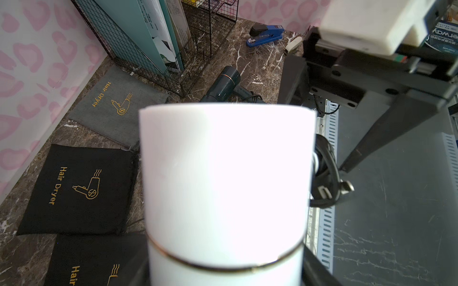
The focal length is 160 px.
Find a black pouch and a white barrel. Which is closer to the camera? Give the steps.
Black pouch: at (83, 189), depth ~ 41.7 cm
White barrel: at (226, 156), depth ~ 5.1 cm
Depths: 5.1 < 41.7
Closer: white barrel
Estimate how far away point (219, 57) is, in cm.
59.9
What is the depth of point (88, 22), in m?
0.452
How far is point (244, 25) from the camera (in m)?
0.663
